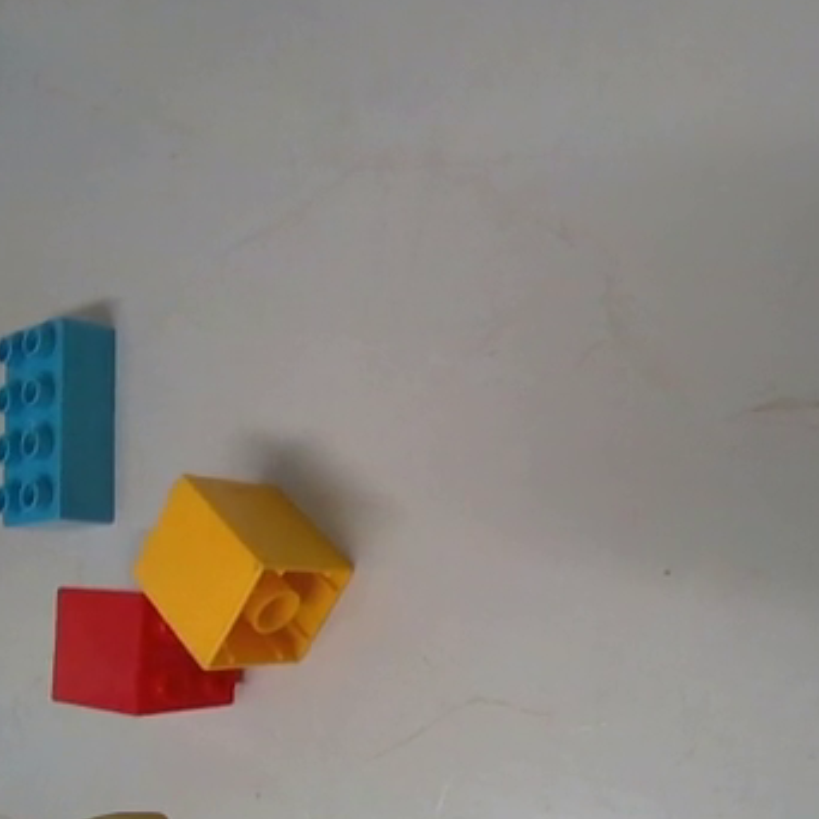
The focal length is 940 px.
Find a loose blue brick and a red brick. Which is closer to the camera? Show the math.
Loose blue brick: at (56, 422), depth ≈ 28.5 cm
Red brick: at (132, 657), depth ≈ 23.6 cm
Depths: 23.6 < 28.5
Answer: red brick
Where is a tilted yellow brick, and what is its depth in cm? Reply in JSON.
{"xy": [243, 573], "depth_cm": 21.7}
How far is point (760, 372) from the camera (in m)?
0.185
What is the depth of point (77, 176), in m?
0.321
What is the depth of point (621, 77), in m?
0.207
